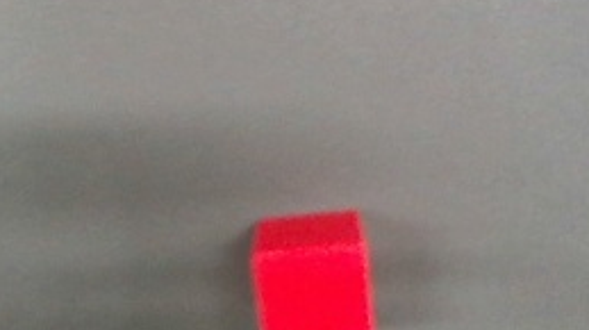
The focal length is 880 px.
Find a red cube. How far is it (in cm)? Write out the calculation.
Position in the image: (310, 260)
Edge pixels: (255, 289), (368, 277)
Apparent span = sqrt((368 - 255)**2 + (289 - 277)**2) = 114 px
Physical span ~ 3.5 cm
Distance from the camera = focal length * physical span / apparent span = 880 * 3.5 / 114 = 27.0 cm
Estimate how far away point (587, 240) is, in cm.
30.8
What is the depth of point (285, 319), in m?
0.274
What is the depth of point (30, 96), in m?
0.302
